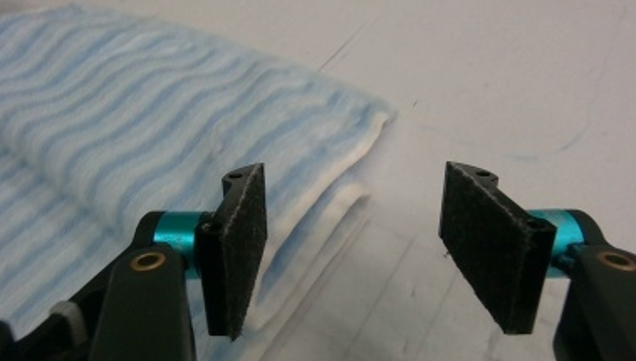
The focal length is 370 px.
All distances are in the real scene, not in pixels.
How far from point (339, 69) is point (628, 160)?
0.143 metres

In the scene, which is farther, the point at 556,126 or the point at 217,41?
the point at 217,41

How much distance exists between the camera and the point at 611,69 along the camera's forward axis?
190 millimetres

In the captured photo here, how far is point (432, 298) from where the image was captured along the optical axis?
0.428ft

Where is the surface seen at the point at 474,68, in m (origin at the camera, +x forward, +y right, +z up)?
(0.200, 0.086, 0.062)

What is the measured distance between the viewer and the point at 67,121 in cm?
18.9

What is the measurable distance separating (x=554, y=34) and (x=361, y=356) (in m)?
0.209

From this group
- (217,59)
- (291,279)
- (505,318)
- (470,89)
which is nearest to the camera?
(505,318)

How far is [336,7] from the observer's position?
0.248 m

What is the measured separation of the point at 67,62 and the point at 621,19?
1.079 feet

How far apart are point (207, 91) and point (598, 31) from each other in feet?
0.739

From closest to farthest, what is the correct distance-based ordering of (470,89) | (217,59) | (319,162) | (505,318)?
(505,318) < (319,162) < (470,89) < (217,59)

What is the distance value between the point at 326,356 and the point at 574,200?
116mm

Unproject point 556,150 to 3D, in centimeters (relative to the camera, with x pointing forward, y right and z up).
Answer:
(16.3, 10.7, 1.4)

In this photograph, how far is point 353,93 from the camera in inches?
7.52

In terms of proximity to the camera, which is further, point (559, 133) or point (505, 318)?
point (559, 133)

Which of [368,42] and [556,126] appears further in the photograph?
[368,42]

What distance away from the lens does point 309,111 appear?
178mm

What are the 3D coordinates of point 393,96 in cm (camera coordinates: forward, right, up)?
(19.2, 4.0, 4.4)

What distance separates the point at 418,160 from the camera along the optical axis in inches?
6.56

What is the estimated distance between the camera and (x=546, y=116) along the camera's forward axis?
17.5cm

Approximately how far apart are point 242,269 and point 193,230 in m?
0.013

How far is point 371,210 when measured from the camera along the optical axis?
0.504ft
